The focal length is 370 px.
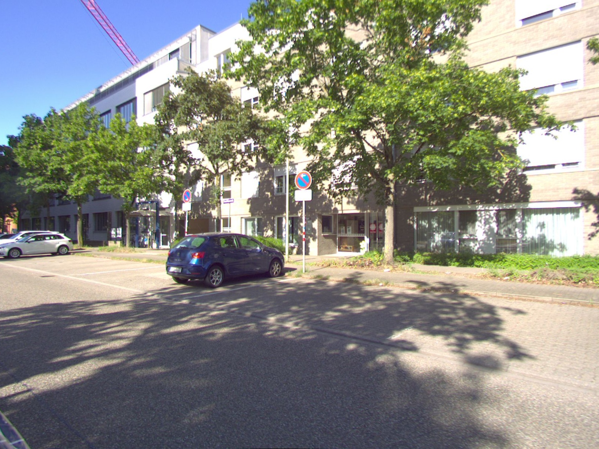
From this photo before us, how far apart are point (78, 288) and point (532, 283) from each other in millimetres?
11799

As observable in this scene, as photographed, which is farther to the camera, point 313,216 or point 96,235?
point 96,235

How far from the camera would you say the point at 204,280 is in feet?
31.3

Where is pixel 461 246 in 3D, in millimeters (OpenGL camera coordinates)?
(7137, -942, -16828)

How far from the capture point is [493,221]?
1587cm

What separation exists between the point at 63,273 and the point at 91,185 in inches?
357

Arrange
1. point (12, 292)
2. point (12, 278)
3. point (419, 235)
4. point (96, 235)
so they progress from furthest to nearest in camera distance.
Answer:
point (96, 235) → point (419, 235) → point (12, 278) → point (12, 292)

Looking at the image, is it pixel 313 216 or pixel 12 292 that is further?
pixel 313 216

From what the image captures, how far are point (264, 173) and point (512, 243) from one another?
47.0ft

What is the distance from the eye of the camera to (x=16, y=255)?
70.8 feet

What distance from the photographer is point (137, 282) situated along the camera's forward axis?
1103 cm

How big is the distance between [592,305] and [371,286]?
175 inches

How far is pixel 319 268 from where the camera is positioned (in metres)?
13.3

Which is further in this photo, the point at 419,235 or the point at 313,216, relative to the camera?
the point at 313,216

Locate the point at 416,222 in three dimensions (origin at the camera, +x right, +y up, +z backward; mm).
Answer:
(5521, 105, -17897)

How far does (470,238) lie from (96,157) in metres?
19.9

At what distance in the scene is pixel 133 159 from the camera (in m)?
22.2

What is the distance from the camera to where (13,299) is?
8146mm

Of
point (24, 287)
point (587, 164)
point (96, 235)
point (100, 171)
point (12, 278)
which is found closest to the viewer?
point (24, 287)

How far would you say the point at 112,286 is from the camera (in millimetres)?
10440

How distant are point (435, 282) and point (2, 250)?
24.0 m

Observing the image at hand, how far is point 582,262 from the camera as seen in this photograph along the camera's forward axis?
11.6 m

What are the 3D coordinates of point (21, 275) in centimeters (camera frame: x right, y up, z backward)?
(-1045, -187, -1358)
